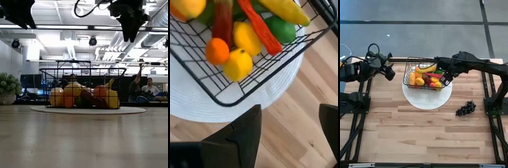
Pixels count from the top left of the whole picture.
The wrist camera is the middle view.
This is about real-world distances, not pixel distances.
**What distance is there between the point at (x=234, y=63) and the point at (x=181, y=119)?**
~0.164 m

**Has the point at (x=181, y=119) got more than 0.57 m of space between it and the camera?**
No.

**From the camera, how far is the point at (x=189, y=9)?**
The point at (x=189, y=9) sits about 0.250 m away.

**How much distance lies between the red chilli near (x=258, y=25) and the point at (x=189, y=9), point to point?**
~0.111 m

